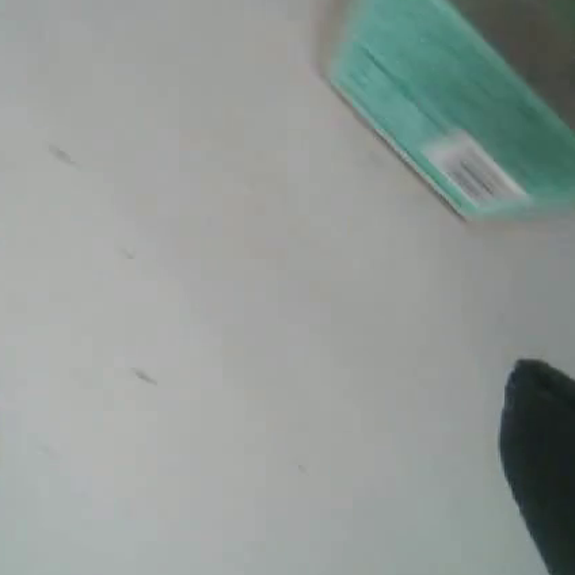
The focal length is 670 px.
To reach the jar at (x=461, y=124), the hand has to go right.
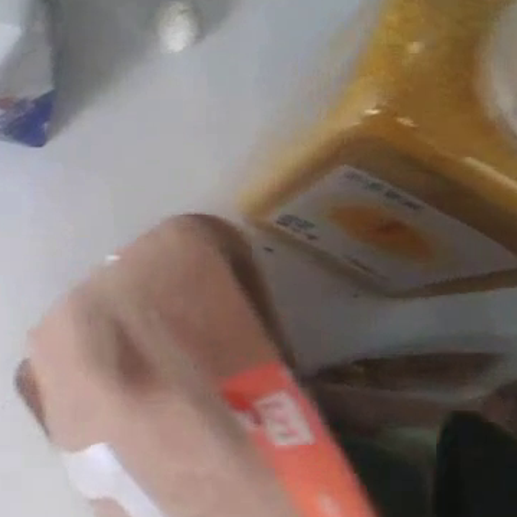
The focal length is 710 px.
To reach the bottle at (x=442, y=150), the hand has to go right.
